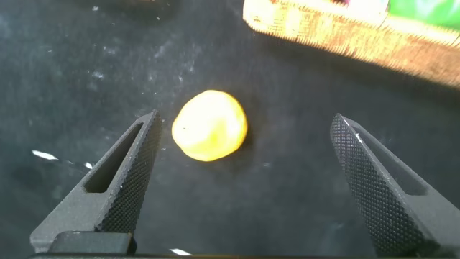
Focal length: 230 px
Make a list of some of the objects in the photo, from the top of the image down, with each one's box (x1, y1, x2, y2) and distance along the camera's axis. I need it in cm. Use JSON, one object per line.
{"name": "brown wicker basket", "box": [243, 0, 460, 88], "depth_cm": 20.4}
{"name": "yellow round fruit", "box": [172, 90, 248, 161], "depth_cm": 20.0}

